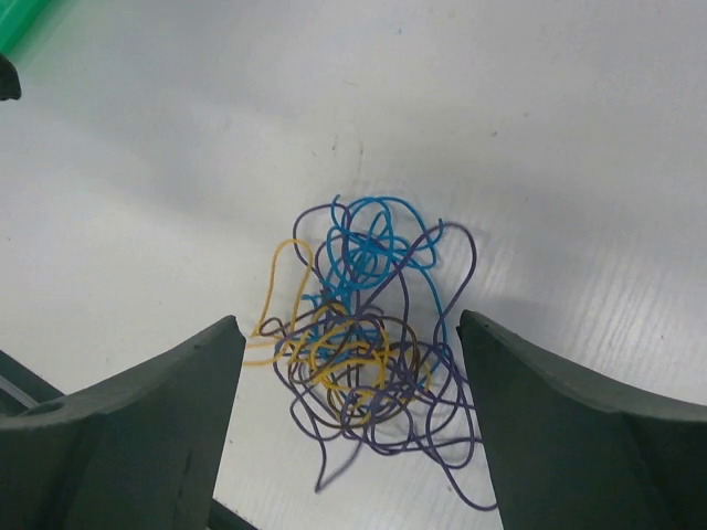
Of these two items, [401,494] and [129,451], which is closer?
[129,451]

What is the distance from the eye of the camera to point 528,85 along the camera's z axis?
20.5 cm

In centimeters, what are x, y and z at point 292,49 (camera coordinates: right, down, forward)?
(-3.7, -13.1, 25.3)

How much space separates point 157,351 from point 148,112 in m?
0.164

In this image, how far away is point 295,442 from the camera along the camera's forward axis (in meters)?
0.249

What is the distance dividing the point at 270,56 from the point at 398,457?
0.792ft

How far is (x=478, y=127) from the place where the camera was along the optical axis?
0.213m

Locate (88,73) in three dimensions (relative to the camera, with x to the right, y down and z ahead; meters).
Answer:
(-0.197, -0.146, 0.316)

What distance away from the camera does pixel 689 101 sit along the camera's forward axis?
0.182m

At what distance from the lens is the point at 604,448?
0.065 meters

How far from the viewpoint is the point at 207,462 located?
0.112 m

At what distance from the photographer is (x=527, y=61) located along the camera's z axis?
0.205m

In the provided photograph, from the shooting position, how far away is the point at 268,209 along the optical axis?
257 millimetres

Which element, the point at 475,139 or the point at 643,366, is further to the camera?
the point at 475,139

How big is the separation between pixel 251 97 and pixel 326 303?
0.442 feet

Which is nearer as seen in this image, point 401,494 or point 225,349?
point 225,349

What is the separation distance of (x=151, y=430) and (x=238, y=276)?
18.7 cm
